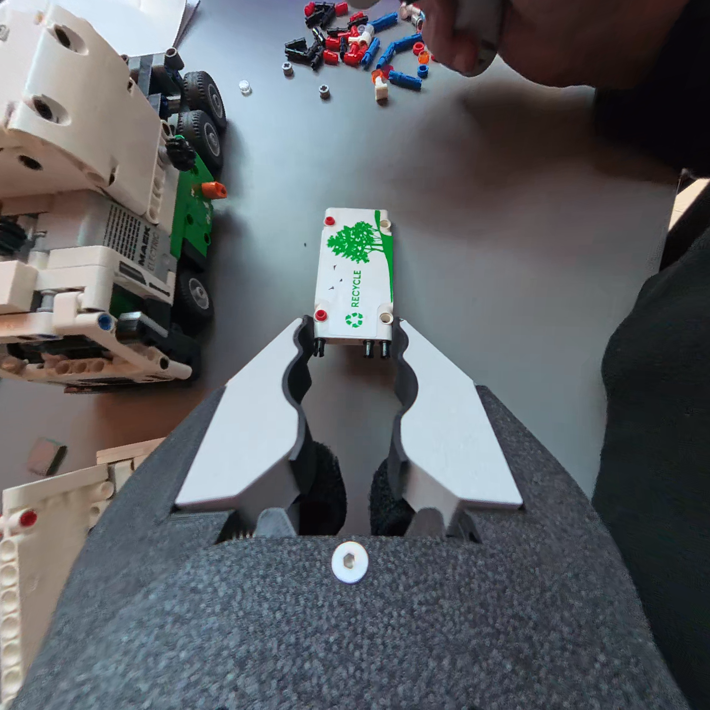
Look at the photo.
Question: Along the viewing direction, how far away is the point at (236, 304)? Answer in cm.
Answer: approximately 18.0 centimetres

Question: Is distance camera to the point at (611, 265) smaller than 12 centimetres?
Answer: no

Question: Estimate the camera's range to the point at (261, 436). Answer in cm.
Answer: approximately 7.7 centimetres

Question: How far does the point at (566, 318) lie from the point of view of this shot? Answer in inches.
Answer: approximately 6.4 inches

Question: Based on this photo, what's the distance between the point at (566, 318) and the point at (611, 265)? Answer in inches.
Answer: approximately 1.7 inches

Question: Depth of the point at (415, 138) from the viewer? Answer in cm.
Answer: approximately 19.9 centimetres

